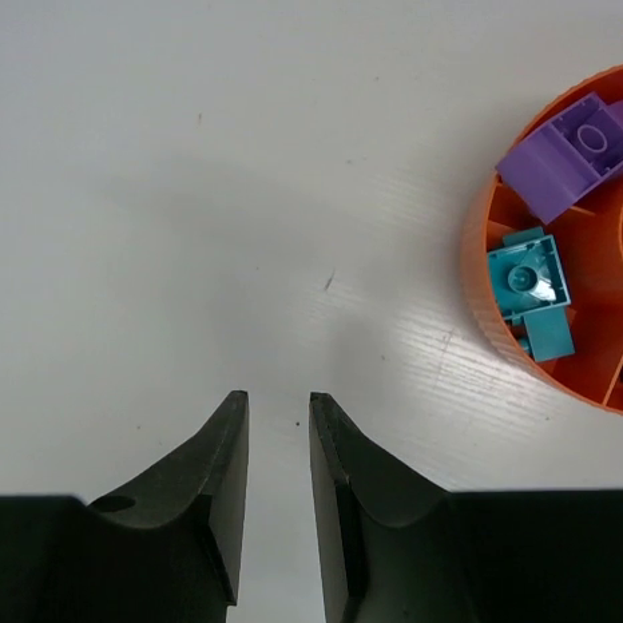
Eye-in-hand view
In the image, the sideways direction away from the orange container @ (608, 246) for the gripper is left.
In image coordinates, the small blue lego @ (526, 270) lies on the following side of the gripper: right.
